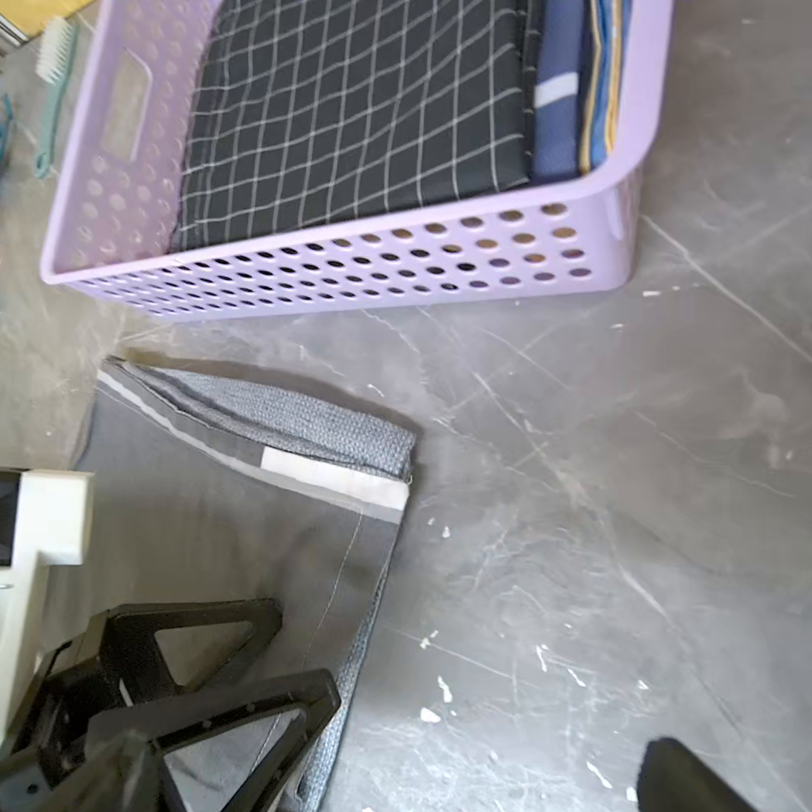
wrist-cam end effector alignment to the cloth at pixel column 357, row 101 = 1in left / 5in up.
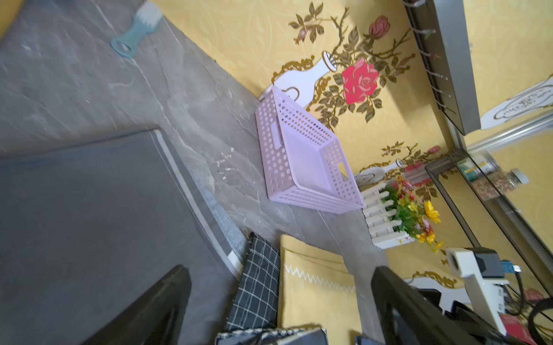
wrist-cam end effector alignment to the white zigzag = 3in right / 9in down.
